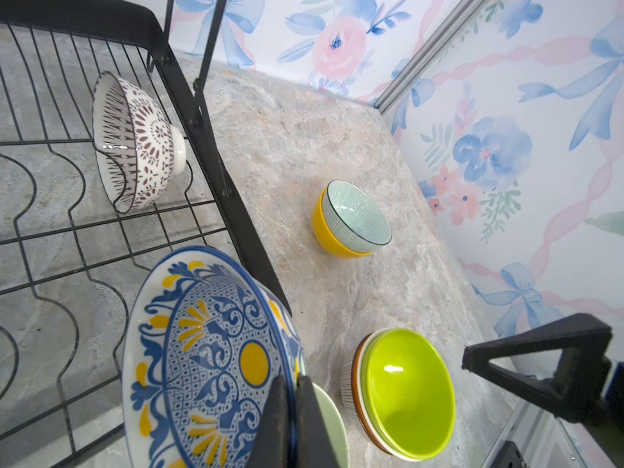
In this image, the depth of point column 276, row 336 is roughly 89mm.
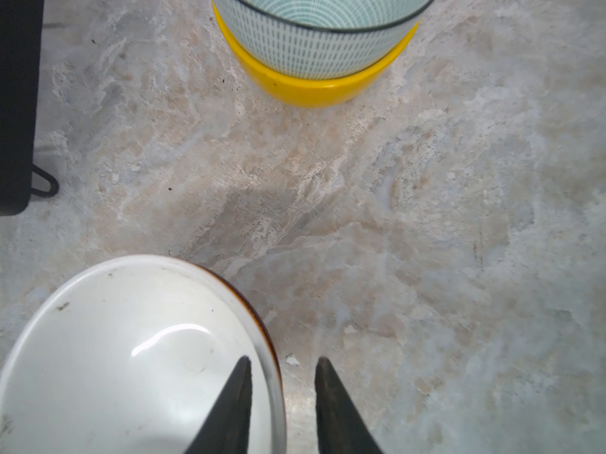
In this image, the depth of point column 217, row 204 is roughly 180mm.
